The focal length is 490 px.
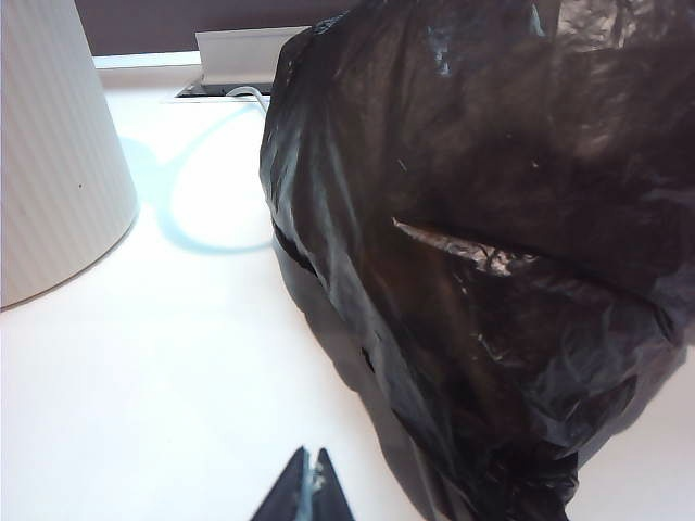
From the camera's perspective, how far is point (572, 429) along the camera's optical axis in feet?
0.528

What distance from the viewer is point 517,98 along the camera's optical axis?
147 mm

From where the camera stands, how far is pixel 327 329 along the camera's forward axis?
279 millimetres

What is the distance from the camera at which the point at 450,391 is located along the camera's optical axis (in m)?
0.151

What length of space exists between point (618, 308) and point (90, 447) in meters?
0.230

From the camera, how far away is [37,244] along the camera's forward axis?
313 mm

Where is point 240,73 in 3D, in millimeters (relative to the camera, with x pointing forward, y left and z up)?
(689, 157, 258)

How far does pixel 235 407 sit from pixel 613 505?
0.550 feet

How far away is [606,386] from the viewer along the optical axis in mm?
164

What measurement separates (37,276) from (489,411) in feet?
0.993

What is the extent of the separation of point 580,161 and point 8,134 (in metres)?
0.294

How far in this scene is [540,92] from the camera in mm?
144

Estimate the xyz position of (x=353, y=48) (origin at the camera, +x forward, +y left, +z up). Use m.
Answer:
(0.216, 0.000, 0.092)

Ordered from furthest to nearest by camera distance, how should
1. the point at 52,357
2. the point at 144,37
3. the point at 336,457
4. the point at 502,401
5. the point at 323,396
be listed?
the point at 144,37 > the point at 52,357 > the point at 323,396 > the point at 336,457 > the point at 502,401

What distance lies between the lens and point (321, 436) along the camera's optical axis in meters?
0.224

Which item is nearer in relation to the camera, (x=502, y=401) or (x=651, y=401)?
(x=502, y=401)

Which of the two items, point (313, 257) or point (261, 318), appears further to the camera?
point (261, 318)
